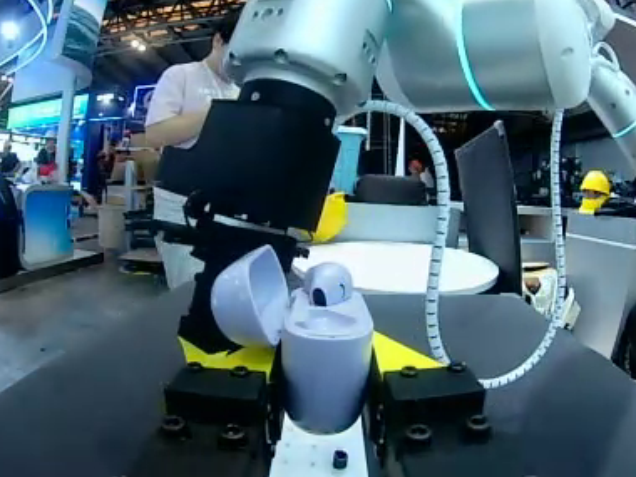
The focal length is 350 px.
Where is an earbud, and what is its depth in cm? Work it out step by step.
Location: (328, 282)
Endpoints: (303, 284), (352, 284)
Size in pixels = 352 - 303 = 49 px
True size ≈ 1.4 cm
Distance from the camera = focal length × true size / size in pixels = 350 × 1.4 / 49 = 10.0 cm
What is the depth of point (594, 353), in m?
0.337
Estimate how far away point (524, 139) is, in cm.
529.1
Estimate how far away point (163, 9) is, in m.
4.947
